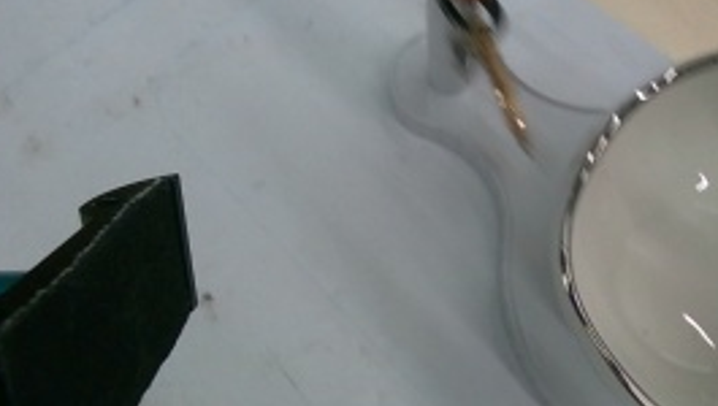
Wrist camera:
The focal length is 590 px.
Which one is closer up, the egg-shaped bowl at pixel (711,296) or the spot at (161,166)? egg-shaped bowl at pixel (711,296)
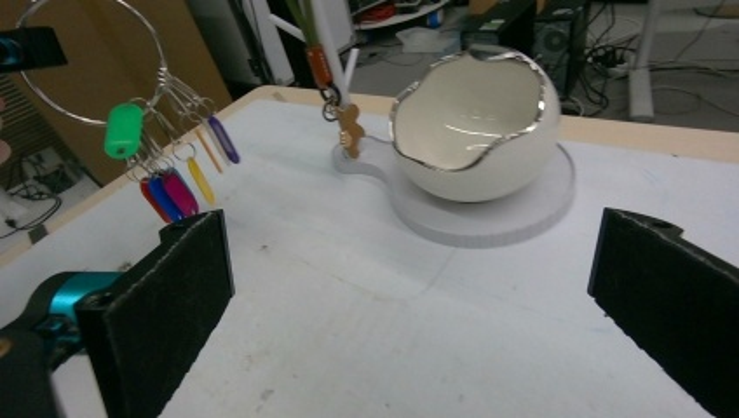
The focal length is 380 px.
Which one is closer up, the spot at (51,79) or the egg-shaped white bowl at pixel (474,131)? egg-shaped white bowl at pixel (474,131)
